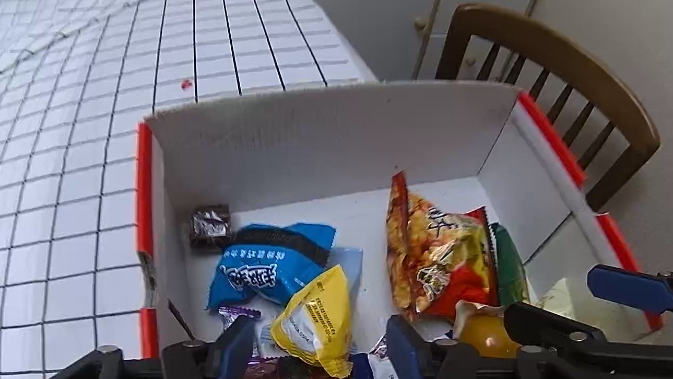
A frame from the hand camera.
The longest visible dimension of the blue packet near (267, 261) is 0.070 m.
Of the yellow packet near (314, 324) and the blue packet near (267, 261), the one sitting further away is the blue packet.
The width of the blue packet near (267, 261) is 0.048 m.
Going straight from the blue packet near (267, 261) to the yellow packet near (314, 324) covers 0.060 m.
